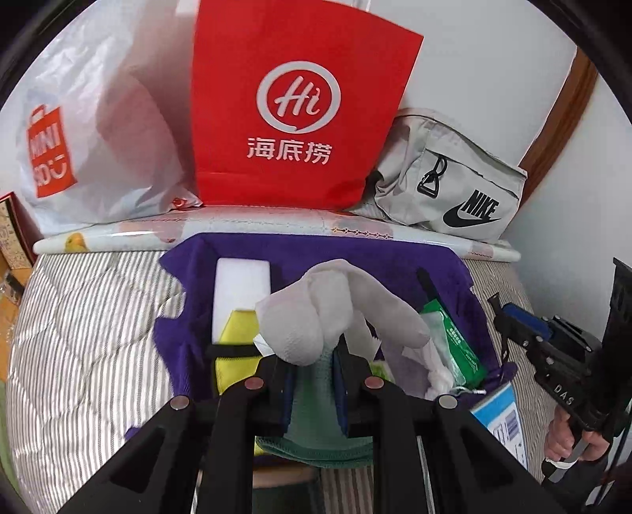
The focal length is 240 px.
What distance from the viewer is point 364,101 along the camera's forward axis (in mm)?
208

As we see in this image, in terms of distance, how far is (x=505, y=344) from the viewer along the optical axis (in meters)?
0.162

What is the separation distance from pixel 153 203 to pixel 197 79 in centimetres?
14.8

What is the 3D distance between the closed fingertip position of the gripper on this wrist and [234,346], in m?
0.057

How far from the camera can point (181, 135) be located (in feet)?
0.771

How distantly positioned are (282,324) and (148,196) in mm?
246

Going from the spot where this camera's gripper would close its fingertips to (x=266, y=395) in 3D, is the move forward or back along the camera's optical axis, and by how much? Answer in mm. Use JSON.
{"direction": "back", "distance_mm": 58}

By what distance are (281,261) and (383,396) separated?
201mm

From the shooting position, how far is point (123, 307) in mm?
196

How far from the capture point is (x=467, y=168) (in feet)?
0.926

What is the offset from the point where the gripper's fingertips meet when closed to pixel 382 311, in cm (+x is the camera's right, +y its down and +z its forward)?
(4.2, -1.2, 0.9)

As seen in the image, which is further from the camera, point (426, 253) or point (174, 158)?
point (426, 253)

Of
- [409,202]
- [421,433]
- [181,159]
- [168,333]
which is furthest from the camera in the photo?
[409,202]

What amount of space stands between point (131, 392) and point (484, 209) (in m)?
0.525

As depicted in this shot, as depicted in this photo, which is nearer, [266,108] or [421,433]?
[421,433]

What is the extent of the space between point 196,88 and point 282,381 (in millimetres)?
262

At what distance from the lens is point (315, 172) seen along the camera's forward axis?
0.281m

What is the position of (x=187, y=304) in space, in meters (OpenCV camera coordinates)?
(-0.103, 0.025, 0.179)

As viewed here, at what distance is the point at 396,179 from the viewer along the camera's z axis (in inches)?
12.68

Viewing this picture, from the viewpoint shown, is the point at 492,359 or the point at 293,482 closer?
the point at 293,482

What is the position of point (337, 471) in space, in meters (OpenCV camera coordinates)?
(0.022, 0.174, 0.161)

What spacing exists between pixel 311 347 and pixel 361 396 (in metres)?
0.025

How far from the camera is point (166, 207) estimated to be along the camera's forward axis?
25.0 cm

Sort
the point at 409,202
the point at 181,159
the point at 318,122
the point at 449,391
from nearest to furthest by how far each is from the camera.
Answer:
the point at 449,391, the point at 318,122, the point at 181,159, the point at 409,202

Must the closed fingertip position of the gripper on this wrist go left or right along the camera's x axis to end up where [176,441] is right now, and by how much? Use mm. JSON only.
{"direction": "left", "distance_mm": 37}

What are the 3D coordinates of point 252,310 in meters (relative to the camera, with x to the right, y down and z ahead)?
(-0.042, 0.025, 0.164)

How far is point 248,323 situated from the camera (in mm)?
157
